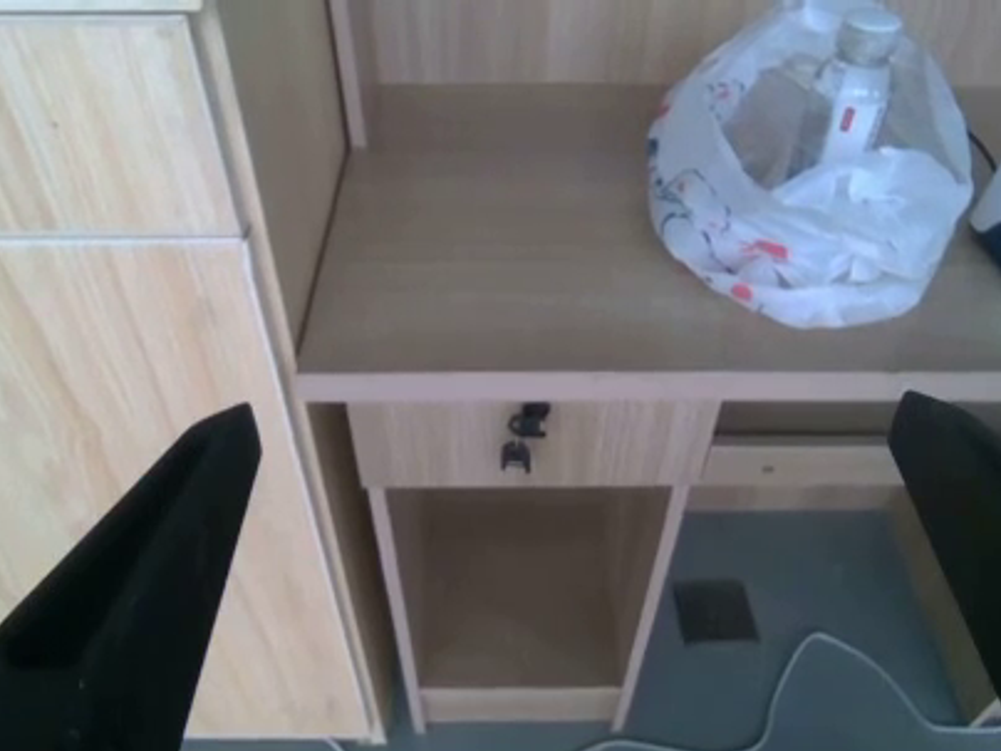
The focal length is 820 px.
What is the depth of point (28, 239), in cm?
43.9
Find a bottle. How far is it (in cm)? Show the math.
Location: (851, 97)
Edges: (813, 85), (885, 105)
Apparent size = sqrt((885 - 813)^2 + (105 - 85)^2) = 75 px
Real size ≈ 4.5 cm
Depth = focal length * real size / apparent size = 820 * 4.5 / 75 = 49.2 cm
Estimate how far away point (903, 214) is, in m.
0.504
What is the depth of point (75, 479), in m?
0.581
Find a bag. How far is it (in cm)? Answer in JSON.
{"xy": [818, 244], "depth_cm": 51.4}
